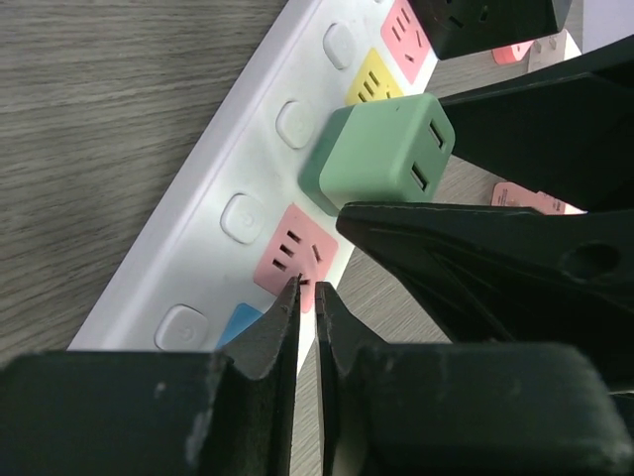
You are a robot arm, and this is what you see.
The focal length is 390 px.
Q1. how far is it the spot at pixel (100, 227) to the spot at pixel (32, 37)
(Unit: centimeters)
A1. Close to 5.9 centimeters.

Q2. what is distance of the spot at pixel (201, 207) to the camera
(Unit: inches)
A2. I'd say 4.9 inches.

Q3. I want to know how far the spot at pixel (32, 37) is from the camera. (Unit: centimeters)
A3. It's 11.4 centimeters away.

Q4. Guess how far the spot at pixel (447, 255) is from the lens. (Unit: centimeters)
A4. Looks like 10.9 centimeters.

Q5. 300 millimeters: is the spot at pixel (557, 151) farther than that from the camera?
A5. No

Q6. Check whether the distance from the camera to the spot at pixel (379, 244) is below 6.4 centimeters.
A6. No

